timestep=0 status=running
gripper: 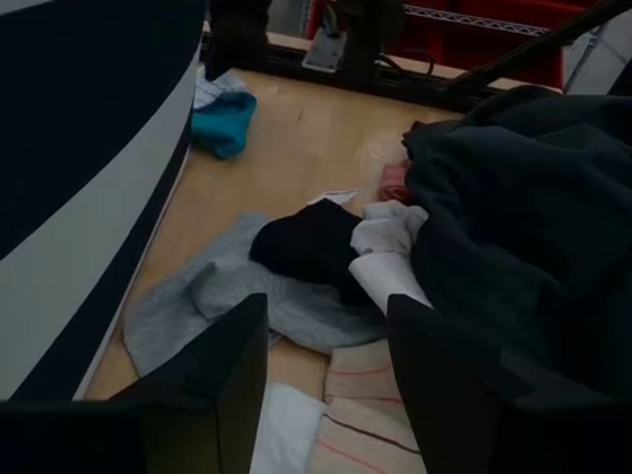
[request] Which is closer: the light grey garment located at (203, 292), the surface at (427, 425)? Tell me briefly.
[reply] The closer one is the surface at (427, 425).
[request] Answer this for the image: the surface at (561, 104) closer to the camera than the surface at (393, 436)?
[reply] no
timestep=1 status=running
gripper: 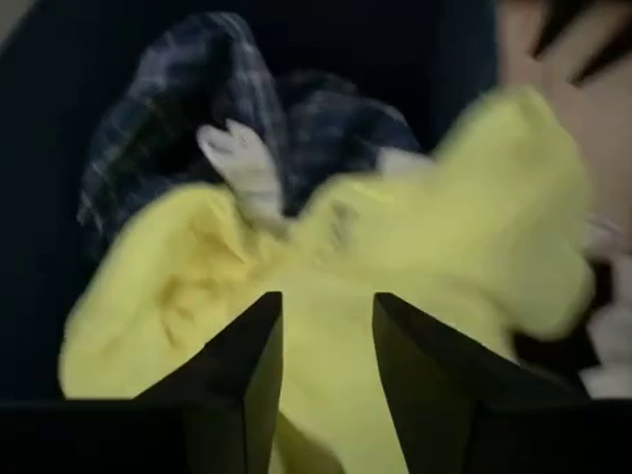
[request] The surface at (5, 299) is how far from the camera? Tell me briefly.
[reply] Close to 286 mm.
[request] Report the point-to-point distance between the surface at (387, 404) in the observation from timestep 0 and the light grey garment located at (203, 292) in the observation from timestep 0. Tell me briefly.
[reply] About 141 mm apart.
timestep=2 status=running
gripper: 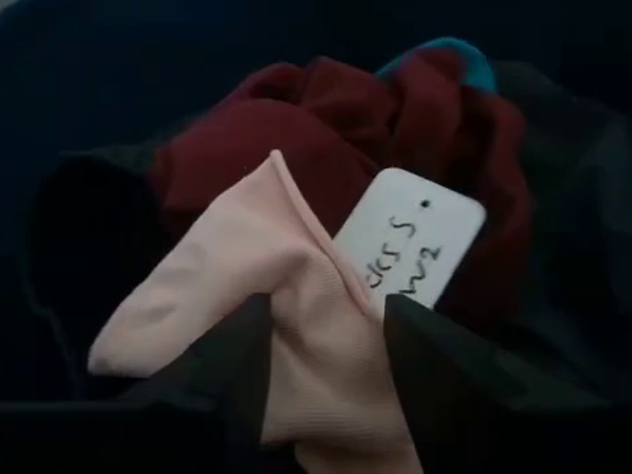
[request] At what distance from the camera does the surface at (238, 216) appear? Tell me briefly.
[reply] It's about 115 mm away.
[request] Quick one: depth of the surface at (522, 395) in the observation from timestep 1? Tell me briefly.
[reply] I'd say 60 mm.
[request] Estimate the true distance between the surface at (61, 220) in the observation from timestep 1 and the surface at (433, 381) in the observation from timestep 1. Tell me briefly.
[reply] Roughly 333 mm.
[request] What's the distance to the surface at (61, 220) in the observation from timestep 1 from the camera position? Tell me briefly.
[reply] Close to 321 mm.
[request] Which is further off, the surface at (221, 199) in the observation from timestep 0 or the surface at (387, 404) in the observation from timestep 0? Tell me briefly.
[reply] The surface at (221, 199) in the observation from timestep 0 sits farther back.
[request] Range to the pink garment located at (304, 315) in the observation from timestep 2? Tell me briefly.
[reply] Looks like 109 mm.
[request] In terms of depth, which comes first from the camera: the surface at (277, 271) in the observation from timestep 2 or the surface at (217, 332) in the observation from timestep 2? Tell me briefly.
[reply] The surface at (217, 332) in the observation from timestep 2, I think.
